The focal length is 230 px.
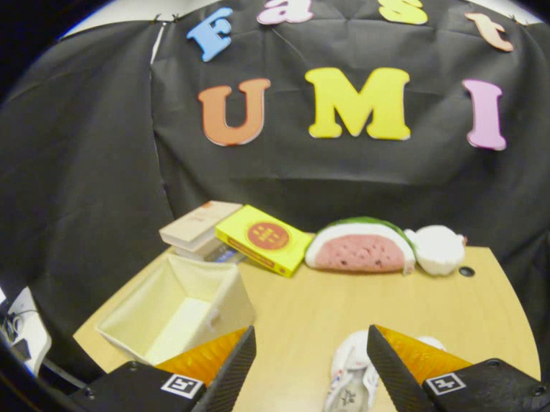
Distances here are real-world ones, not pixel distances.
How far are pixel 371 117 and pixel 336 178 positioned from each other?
0.942 feet

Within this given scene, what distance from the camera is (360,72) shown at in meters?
0.640

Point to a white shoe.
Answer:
(349, 388)

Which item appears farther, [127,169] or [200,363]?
[127,169]

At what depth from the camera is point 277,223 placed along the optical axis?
0.748 meters

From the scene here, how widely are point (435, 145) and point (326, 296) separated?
2.152 ft

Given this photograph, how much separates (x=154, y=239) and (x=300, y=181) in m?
0.828

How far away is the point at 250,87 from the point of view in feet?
2.678

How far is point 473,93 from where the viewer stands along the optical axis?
1.567ft

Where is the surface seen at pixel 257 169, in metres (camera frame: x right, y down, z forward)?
(-0.073, -0.168, 0.929)

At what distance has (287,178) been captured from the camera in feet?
2.928

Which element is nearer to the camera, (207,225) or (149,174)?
(207,225)

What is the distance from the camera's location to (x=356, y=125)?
2.369 feet

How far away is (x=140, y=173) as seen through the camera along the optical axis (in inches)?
39.61

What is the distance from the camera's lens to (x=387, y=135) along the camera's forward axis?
68.9cm

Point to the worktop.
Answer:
(310, 309)

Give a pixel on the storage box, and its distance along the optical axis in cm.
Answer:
(176,309), 48.0 cm

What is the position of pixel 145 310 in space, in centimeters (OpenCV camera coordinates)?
(-28.9, 23.7, 38.9)

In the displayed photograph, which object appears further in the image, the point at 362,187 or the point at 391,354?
the point at 362,187

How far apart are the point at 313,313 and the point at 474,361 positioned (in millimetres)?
387
